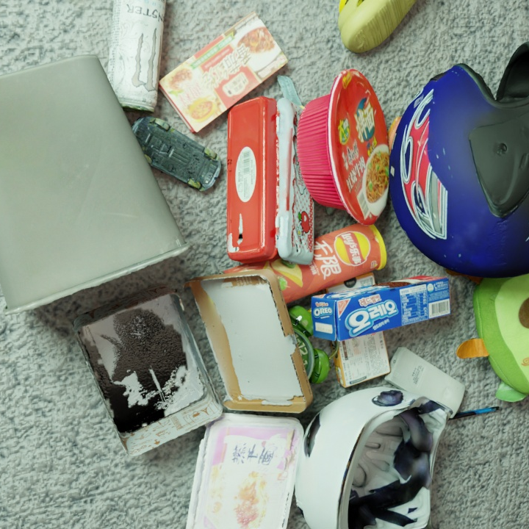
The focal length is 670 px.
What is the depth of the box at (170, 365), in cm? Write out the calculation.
Opposite edges: (95, 384), (293, 332)
Actual span parallel to the image plane ≈ 24.7 cm
Span in the image = √((293 - 95)² + (384 - 332)²) = 205 px
Depth = focal length · actual span / span in the image = 670 · 24.7 / 205 = 80.7 cm
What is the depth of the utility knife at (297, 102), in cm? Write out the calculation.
Opposite edges: (280, 74), (332, 211)
Actual span parallel to the image plane ≈ 19.5 cm
Span in the image = √((332 - 280)² + (211 - 74)²) = 147 px
Depth = focal length · actual span / span in the image = 670 · 19.5 / 147 = 88.9 cm
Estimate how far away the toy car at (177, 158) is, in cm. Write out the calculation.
Opposite edges: (132, 126), (216, 180)
Actual span parallel to the image plane ≈ 12.2 cm
Span in the image = √((216 - 132)² + (180 - 126)²) = 100 px
Depth = focal length · actual span / span in the image = 670 · 12.2 / 100 = 81.7 cm
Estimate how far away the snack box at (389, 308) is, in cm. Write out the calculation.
Opposite edges: (312, 320), (450, 294)
Actual span parallel to the image plane ≈ 18.9 cm
Span in the image = √((450 - 312)² + (320 - 294)²) = 140 px
Depth = focal length · actual span / span in the image = 670 · 18.9 / 140 = 90.4 cm
